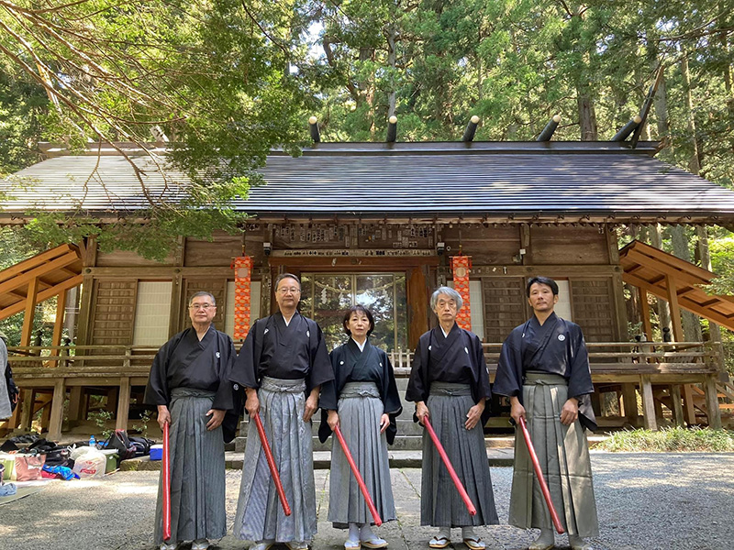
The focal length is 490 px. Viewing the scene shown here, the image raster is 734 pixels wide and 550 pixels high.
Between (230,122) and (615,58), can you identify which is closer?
(230,122)

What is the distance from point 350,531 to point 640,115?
1147 cm

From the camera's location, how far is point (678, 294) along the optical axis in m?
10.1

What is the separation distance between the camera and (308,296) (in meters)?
9.58

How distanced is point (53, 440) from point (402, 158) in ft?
29.9

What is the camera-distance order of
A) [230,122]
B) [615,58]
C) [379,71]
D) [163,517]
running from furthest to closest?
[379,71] → [615,58] → [230,122] → [163,517]

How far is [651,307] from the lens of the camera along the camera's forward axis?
1714cm

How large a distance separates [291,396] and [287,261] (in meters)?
6.25

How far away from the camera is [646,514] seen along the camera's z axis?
3426mm

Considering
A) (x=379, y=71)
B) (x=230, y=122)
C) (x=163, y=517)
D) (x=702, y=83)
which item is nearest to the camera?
(x=163, y=517)

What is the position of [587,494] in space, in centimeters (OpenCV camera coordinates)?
(125, 125, 277)

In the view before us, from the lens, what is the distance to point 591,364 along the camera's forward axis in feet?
27.0

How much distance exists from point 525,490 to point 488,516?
26cm

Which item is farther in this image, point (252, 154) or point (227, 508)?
point (252, 154)

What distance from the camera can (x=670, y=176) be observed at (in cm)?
1023

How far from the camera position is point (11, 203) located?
811 centimetres

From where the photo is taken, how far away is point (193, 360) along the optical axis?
3.08 m

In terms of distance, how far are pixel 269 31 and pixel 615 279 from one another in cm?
762

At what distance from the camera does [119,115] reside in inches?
194

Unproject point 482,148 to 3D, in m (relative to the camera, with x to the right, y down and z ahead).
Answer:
(2.89, -3.17, 12.23)

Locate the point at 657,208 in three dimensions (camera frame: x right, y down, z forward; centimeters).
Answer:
(488, -112, 818)

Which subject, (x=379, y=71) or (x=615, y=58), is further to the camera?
(x=379, y=71)

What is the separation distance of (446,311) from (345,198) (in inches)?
241
